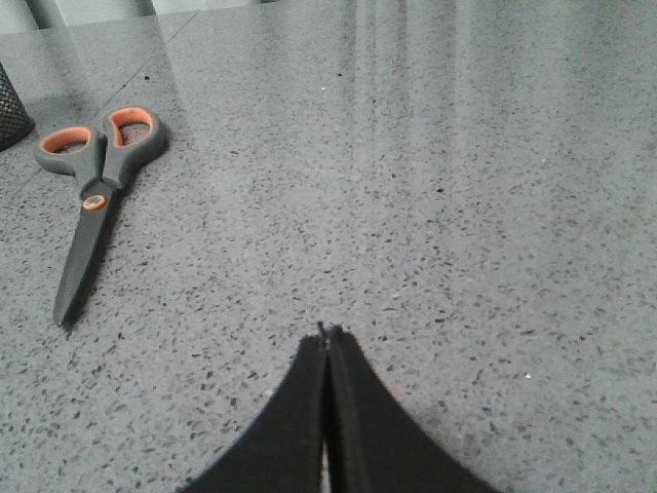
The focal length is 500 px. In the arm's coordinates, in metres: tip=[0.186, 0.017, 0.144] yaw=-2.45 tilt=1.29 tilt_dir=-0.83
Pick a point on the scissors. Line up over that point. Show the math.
Scissors: pixel (98, 185)
Going straight down, the gripper lands at: (361, 460)
Gap right in the image ≈ -0.130 m
Gap up in the image ≈ 0.162 m
Image right, in the arm's axes = (cos(yaw), sin(yaw)) = (cos(-2.45), sin(-2.45)) = (-0.770, -0.638)
Image up, in the arm's axes = (-sin(yaw), cos(yaw)) = (0.638, -0.770)
Move = gap right × image right + gap up × image up = -0.130 × (-0.770, -0.638) + 0.162 × (0.638, -0.770) = (0.203, -0.042) m
Target = tip + move = (0.186, 0.017) + (0.203, -0.042) = (0.389, -0.025) m
Distance to move = √(0.203² + (-0.042)²) = 0.207 m
Lined up to begin with (within 0.02 m)? 0.207 ≥ 0.02, so no
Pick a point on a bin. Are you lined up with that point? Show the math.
Bin: pixel (11, 103)
Going straight down, the gripper lands at: (361, 460)
Gap right in the image ≈ -0.223 m
Gap up in the image ≈ 0.269 m
Image right, in the arm's axes = (cos(yaw), sin(yaw)) = (cos(-2.45), sin(-2.45)) = (-0.770, -0.638)
Image up, in the arm's axes = (-sin(yaw), cos(yaw)) = (0.638, -0.770)
Move = gap right × image right + gap up × image up = -0.223 × (-0.770, -0.638) + 0.269 × (0.638, -0.770) = (0.343, -0.065) m
Target = tip + move = (0.186, 0.017) + (0.343, -0.065) = (0.529, -0.048) m
Distance to move = √(0.343² + (-0.065)²) = 0.349 m
Lined up (within 0.02 m)? 0.349 ≥ 0.02, so no
